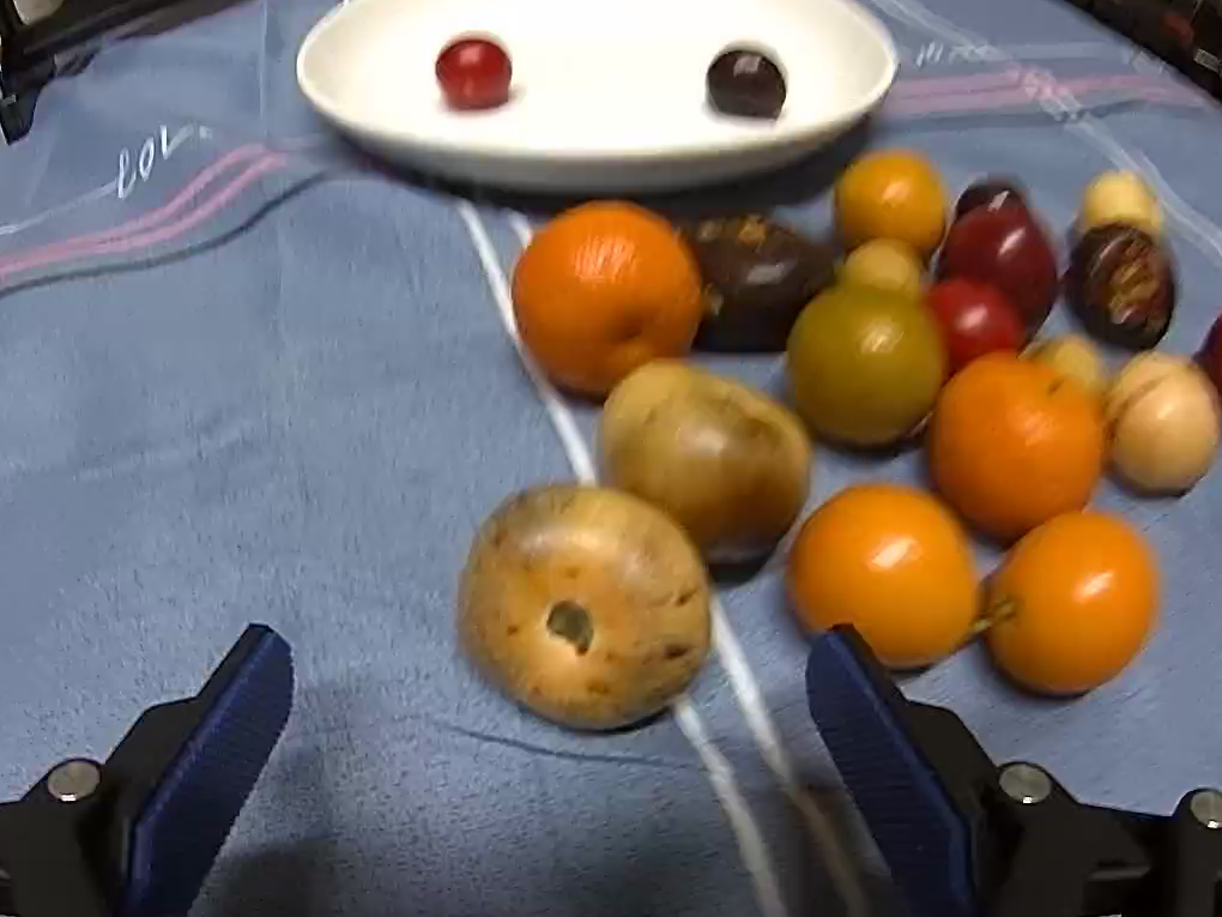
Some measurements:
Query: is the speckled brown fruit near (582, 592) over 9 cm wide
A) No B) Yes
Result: A) No
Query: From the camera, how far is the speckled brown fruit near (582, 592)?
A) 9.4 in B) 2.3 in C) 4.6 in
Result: C) 4.6 in
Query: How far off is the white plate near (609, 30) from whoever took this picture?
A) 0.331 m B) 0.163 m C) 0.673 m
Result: A) 0.331 m
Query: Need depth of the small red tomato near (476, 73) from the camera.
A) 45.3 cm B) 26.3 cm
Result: B) 26.3 cm
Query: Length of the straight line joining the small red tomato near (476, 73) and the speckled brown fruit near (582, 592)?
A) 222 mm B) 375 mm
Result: A) 222 mm
